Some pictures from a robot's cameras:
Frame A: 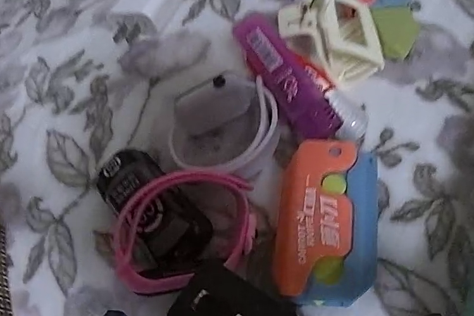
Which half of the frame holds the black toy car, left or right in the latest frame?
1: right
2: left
2
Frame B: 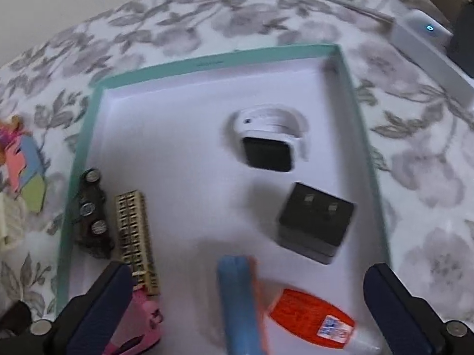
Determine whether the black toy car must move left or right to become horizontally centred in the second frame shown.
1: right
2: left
1
